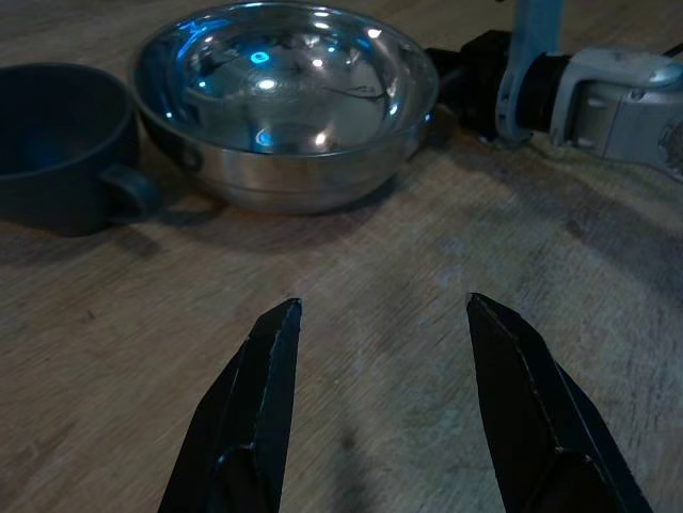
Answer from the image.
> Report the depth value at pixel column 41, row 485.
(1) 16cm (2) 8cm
1
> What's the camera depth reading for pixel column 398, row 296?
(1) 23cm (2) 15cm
1
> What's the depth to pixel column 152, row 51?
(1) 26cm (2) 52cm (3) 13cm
1
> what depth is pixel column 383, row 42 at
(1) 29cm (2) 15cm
1
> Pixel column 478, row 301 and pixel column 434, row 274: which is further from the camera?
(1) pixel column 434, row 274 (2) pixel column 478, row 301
1
